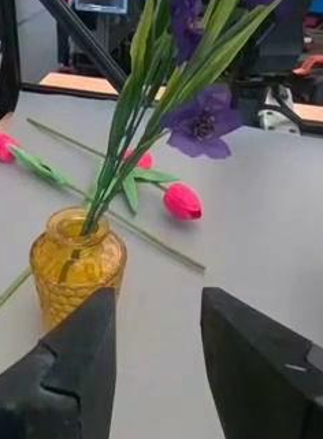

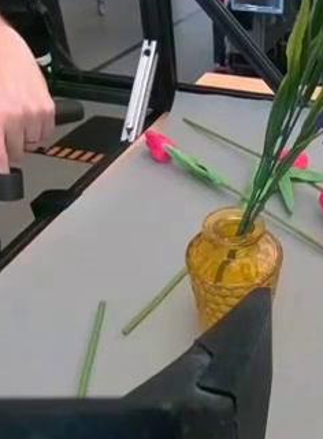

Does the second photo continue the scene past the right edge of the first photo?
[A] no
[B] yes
[A] no
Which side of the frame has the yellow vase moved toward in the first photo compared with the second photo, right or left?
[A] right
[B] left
[B] left
